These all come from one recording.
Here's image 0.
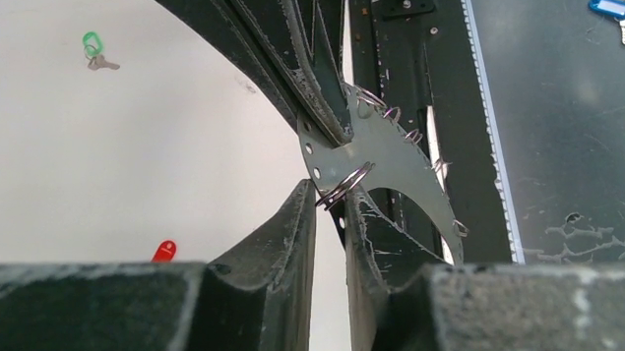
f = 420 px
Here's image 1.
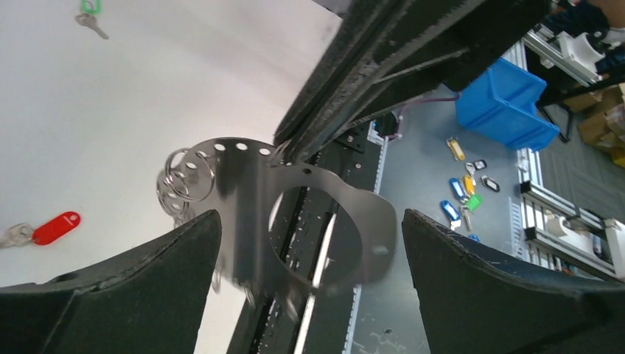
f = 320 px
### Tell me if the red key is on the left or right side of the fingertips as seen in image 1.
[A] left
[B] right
A

